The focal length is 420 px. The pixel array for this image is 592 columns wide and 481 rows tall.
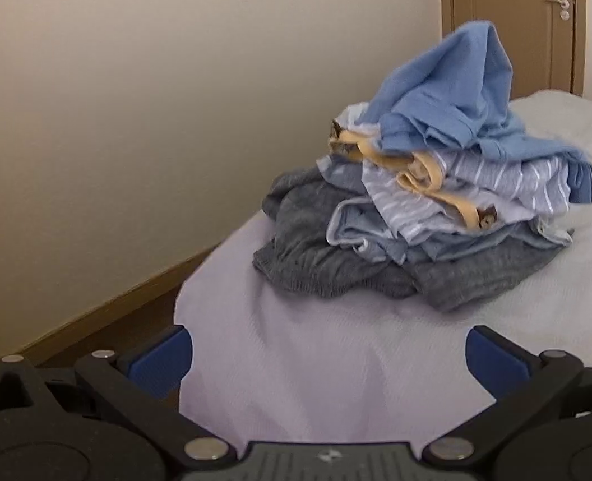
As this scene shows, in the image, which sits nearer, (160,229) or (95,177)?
(95,177)

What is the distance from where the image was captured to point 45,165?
1092 millimetres

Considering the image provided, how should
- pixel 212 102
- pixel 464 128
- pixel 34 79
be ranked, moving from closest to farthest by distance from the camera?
pixel 464 128, pixel 34 79, pixel 212 102

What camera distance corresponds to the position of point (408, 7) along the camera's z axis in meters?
2.029

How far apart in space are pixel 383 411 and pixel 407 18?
2286 millimetres

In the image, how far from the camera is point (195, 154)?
4.912 feet

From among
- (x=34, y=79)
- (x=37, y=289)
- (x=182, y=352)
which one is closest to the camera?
(x=182, y=352)

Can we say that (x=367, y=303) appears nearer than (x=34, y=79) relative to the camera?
Yes

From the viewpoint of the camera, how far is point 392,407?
1.078 ft

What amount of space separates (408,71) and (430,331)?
0.261m

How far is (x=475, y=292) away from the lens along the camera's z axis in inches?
14.40

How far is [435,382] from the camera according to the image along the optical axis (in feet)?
1.072

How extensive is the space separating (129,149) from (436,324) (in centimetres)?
120.5

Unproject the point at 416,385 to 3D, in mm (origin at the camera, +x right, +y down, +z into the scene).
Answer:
(100, 124, 330)

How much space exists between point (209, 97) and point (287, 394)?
4.184 ft

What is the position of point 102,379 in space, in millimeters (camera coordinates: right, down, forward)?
(-43, 30, 82)

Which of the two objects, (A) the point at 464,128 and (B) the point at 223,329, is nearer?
(A) the point at 464,128

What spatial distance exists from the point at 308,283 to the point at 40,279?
45.83 inches

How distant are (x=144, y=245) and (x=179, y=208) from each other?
0.192 metres

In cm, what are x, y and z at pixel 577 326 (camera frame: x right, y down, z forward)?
(28.6, 9.1, 35.5)

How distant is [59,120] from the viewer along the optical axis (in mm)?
1075

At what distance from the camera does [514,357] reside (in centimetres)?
9.6

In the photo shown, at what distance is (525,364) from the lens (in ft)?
0.296
